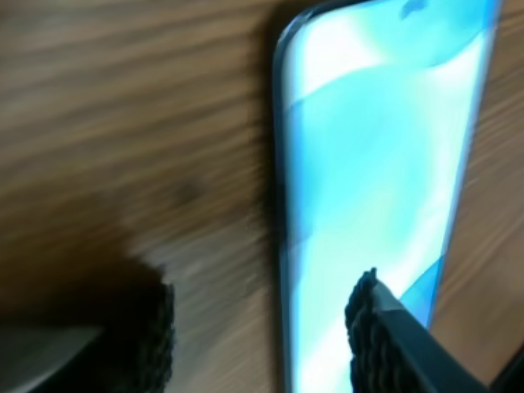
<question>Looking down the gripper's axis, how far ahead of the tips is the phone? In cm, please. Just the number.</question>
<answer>3.0</answer>
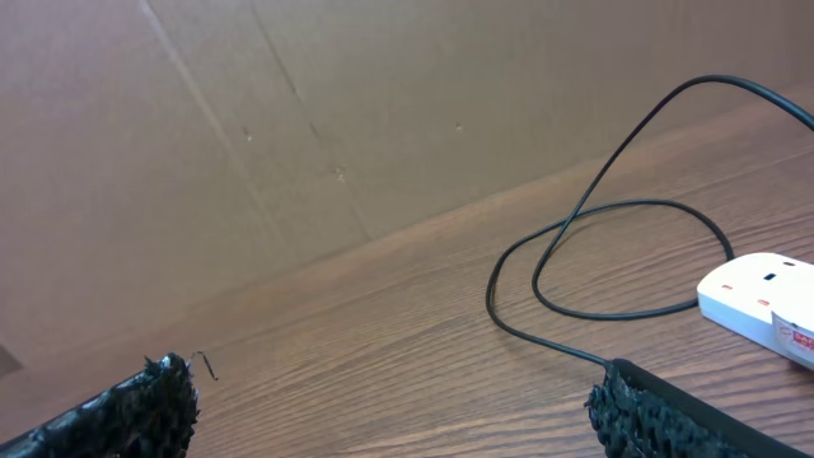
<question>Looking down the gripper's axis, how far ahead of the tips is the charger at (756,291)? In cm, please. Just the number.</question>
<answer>15.3</answer>
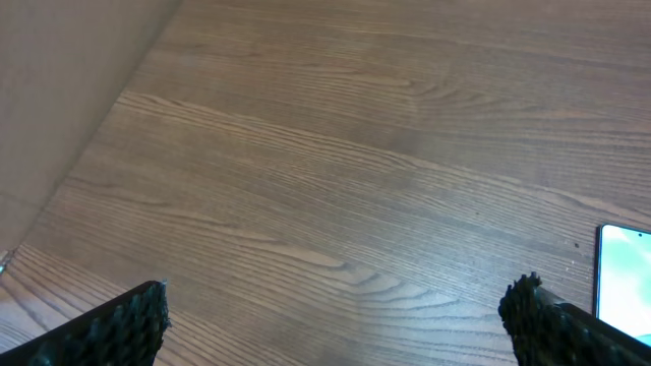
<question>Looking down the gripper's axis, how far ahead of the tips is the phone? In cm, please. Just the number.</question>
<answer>20.7</answer>
